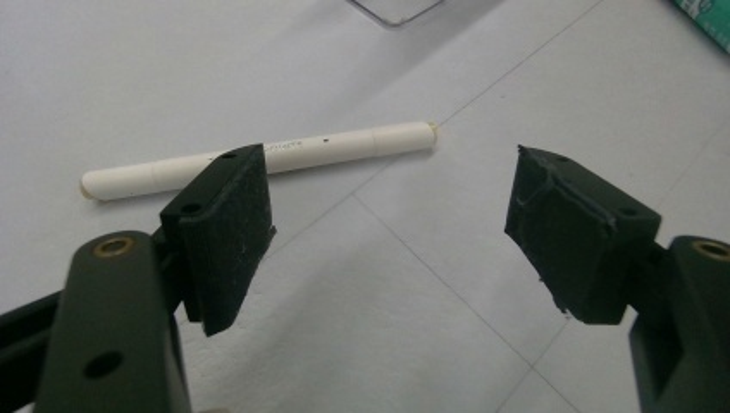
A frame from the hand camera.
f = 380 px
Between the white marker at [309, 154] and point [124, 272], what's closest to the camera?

Point [124, 272] is nearer the lens.

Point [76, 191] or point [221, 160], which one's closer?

Point [221, 160] is nearer the lens.

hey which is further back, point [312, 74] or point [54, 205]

Point [312, 74].

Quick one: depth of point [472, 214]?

Looks like 154 millimetres.

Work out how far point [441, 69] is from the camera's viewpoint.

Roughly 194 millimetres from the viewpoint.

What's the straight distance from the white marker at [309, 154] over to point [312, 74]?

The distance is about 58 millimetres.

